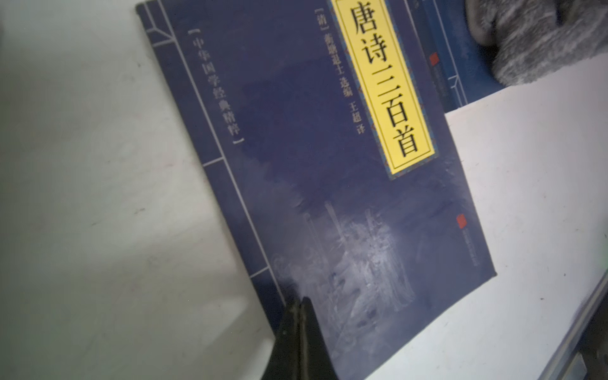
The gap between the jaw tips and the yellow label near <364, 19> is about 0.148 m.
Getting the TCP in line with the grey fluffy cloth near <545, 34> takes 0.146 m right and 0.107 m up.
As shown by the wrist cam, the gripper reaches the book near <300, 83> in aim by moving up.
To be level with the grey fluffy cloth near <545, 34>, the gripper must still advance 0.089 m.
